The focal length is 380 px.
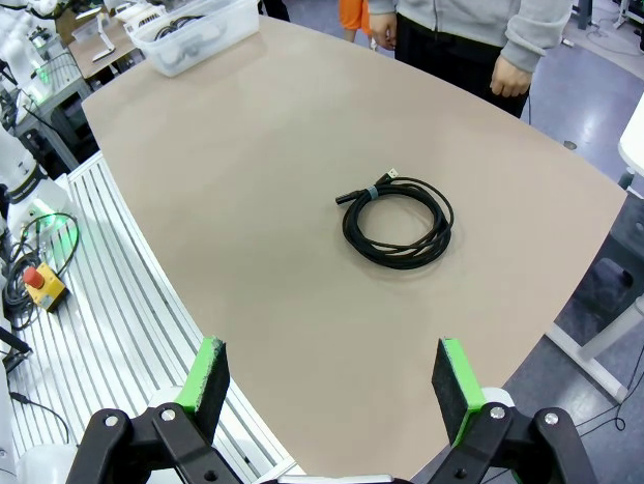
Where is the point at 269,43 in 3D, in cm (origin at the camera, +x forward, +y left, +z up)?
(85.5, 13.2, 50.6)

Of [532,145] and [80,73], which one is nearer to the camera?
[532,145]

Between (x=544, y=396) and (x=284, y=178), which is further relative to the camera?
(x=544, y=396)

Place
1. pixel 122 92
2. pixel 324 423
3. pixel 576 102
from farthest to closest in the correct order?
pixel 576 102 → pixel 122 92 → pixel 324 423

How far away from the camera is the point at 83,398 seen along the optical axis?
54.7cm

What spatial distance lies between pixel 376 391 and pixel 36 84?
213.5cm

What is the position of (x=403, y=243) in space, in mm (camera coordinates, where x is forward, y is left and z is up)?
(462, -102, -1)

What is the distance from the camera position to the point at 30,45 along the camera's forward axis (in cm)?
139.4

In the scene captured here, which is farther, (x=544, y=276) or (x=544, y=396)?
(x=544, y=396)

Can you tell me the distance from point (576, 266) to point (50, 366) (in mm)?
931

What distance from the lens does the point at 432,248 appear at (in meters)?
0.434

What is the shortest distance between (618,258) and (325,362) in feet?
3.577

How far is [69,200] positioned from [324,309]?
2.765 feet

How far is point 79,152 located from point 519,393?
2.636 meters

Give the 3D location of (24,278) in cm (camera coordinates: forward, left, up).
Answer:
(59.7, 61.5, -7.2)

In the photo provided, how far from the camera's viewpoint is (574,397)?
1.019 m

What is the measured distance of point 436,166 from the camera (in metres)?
0.527

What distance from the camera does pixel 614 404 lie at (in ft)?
3.141

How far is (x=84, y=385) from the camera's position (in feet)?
1.847

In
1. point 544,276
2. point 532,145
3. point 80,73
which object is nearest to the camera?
point 544,276

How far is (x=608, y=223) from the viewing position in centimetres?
42.3

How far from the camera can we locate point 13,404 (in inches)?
21.44

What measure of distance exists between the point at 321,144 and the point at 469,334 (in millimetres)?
368
